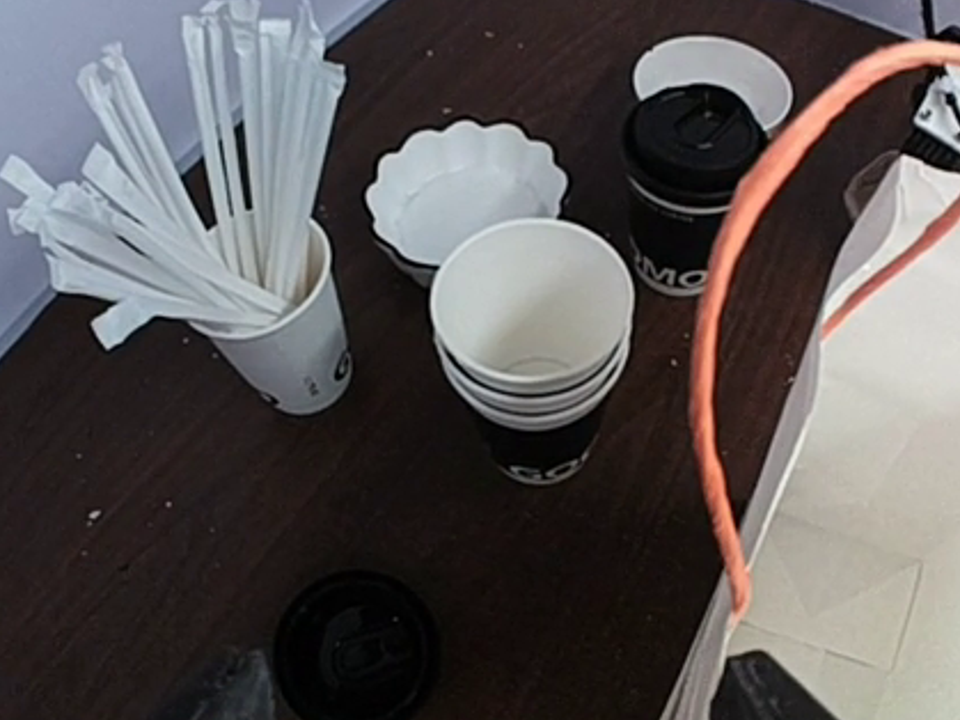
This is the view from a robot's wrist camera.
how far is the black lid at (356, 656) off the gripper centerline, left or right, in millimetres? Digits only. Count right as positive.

-71

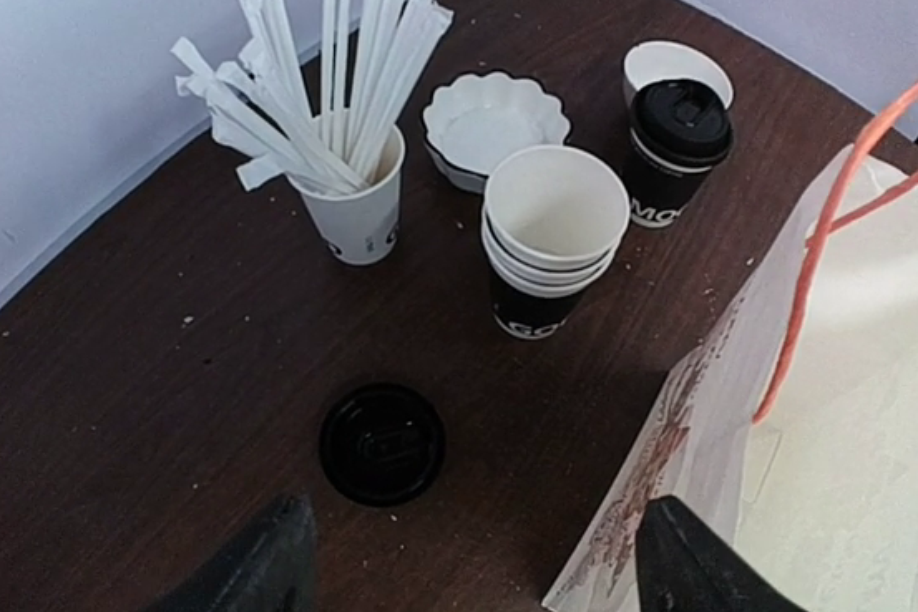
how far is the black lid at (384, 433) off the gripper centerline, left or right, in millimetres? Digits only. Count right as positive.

-66

